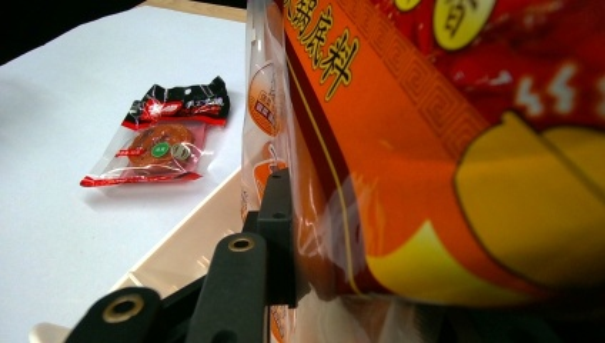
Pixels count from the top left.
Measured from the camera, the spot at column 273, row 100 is 0.131 m away.
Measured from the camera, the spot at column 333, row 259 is 0.072 m away.
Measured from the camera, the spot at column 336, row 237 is 0.071 m away.
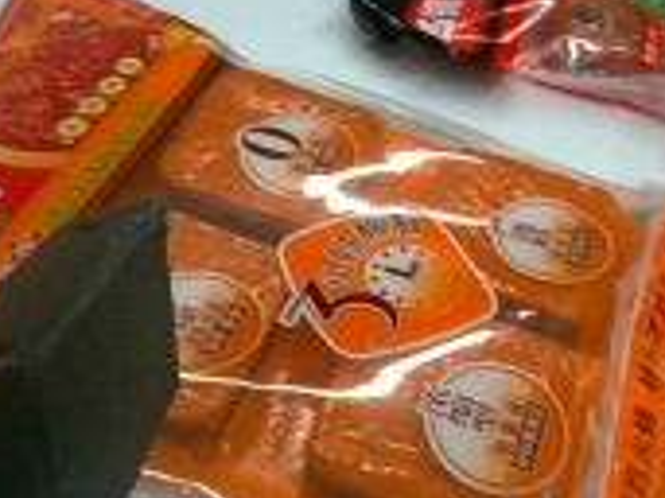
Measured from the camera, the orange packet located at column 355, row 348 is 0.211 m away.
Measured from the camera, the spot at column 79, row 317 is 0.084 m away.
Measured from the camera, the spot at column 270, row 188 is 0.248 m away.
